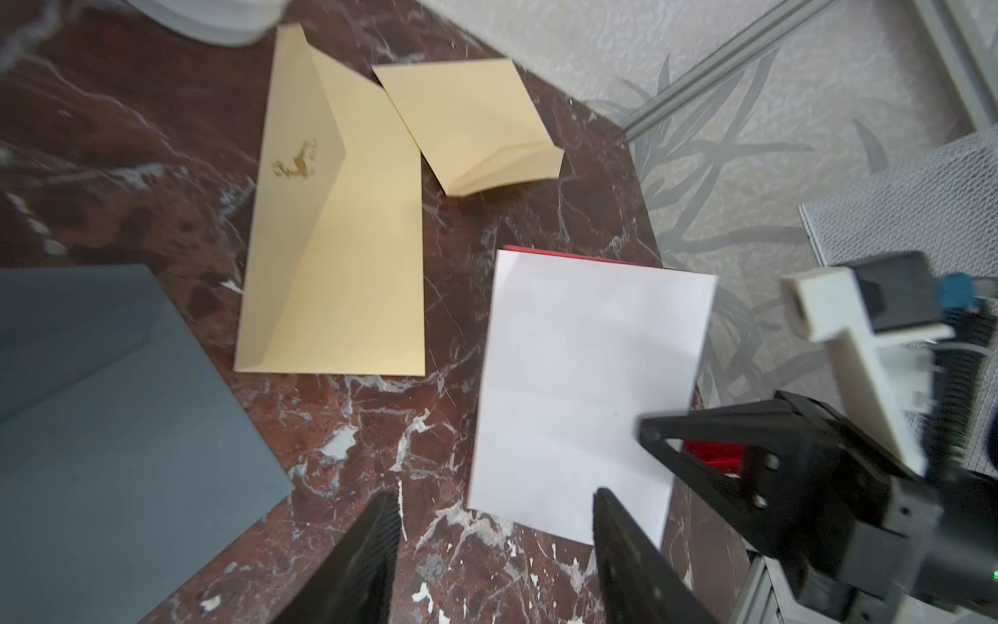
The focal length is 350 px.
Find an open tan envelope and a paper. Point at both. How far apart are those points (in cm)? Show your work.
Open tan envelope: pixel (333, 259), depth ≈ 22.7 cm
Paper: pixel (584, 389), depth ≈ 21.7 cm
Gap across the image ≈ 17.7 cm
Depth gap = 22.7 - 21.7 = 1.0 cm
Total distance = sqrt(gap across the image^2 + depth gap^2) = sqrt(17.7^2 + 1.0^2) = 17.7 cm
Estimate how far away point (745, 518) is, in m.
0.18
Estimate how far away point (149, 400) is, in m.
0.16
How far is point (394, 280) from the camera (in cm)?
25.3
